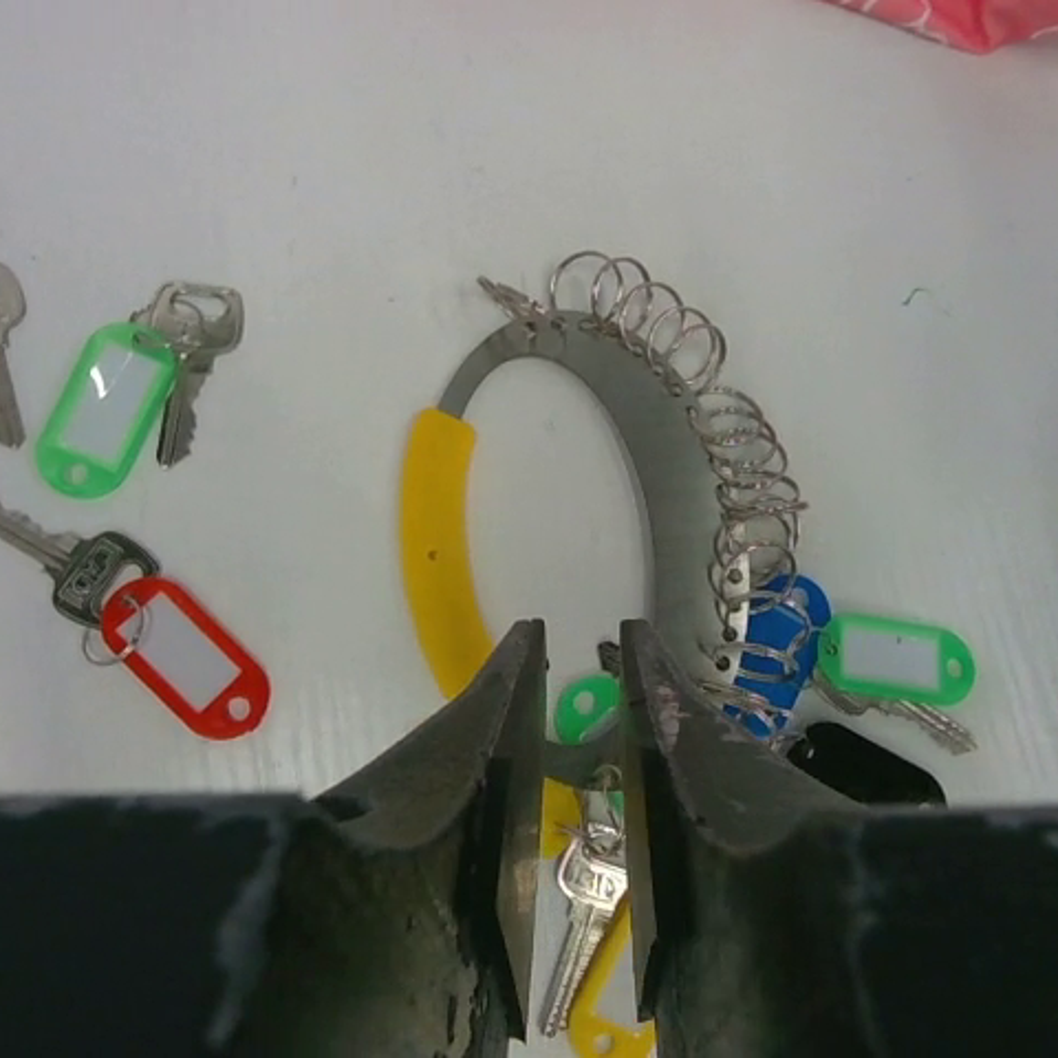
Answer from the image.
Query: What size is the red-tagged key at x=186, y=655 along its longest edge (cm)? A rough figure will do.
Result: approx. 5 cm
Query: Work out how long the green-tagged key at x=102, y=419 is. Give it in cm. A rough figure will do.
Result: approx. 5 cm
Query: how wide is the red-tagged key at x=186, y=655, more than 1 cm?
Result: yes
